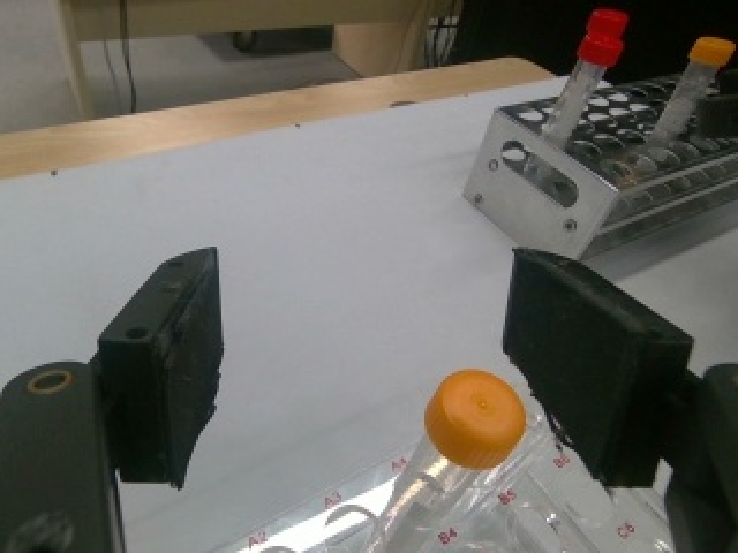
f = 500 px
- Which side edge of the image is the red cap at pixel (x=600, y=49) not close to, left or right?
A. left B. right
- A
- If a push sent the red cap at pixel (x=600, y=49) sliding away from the orange cap at pixel (x=473, y=408), which direction would it head from the camera's viewpoint, right or left?
A. right B. left
- A
